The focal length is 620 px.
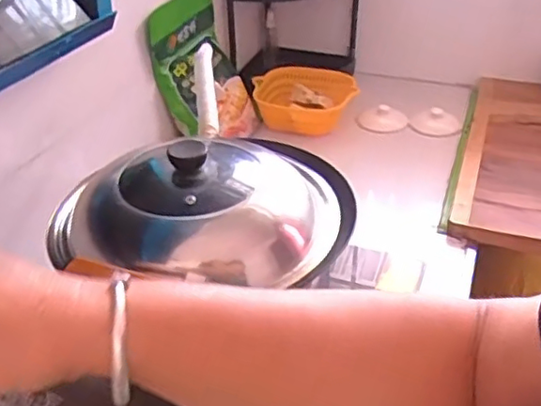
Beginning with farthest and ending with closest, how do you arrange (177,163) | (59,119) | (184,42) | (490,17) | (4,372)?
(490,17)
(184,42)
(59,119)
(177,163)
(4,372)

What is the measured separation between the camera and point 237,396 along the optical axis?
286mm

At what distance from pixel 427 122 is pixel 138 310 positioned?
1.113 meters

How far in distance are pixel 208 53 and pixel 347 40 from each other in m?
0.634

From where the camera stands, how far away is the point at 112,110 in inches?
44.23

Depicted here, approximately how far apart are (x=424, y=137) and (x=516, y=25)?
1.168 feet

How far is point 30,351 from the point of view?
0.244 m

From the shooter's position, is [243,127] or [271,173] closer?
[271,173]

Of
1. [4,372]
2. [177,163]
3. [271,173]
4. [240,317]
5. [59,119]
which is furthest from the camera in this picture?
[59,119]

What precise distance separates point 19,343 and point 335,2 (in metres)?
1.239

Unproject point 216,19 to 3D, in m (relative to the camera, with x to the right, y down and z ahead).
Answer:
(-0.113, -0.383, 1.292)

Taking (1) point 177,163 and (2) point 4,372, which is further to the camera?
(1) point 177,163

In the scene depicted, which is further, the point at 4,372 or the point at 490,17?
the point at 490,17

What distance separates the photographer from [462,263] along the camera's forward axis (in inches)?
39.28

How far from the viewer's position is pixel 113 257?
0.604 metres

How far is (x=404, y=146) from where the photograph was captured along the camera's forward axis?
130.9cm

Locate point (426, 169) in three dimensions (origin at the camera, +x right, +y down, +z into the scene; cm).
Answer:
(33.8, -7.2, 133.0)

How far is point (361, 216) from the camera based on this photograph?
1.393m

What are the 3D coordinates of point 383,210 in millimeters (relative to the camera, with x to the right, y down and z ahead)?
(254, 16, 1384)

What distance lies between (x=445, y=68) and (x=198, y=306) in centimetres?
135.2

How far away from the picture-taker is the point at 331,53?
1.528 metres

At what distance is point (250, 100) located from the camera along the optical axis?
124.3 centimetres

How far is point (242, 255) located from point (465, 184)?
59.4 cm
